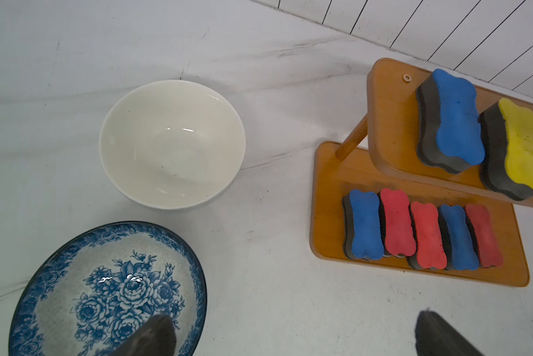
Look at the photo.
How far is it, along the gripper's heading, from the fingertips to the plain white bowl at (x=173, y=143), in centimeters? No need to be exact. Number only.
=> 21
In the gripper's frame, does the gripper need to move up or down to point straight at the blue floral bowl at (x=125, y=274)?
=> down
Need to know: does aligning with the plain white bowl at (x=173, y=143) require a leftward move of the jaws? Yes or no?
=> Yes.
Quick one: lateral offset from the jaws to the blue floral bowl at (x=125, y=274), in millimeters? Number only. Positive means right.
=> -138
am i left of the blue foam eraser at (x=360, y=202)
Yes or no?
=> Yes.
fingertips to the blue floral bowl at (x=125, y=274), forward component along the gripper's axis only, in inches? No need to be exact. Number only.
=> 4
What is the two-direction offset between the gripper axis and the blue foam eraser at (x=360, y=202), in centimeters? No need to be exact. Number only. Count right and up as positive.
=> (8, -7)
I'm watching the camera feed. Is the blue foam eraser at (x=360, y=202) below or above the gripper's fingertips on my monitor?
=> Above.
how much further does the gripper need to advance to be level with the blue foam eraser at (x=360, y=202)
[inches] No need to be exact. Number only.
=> 7
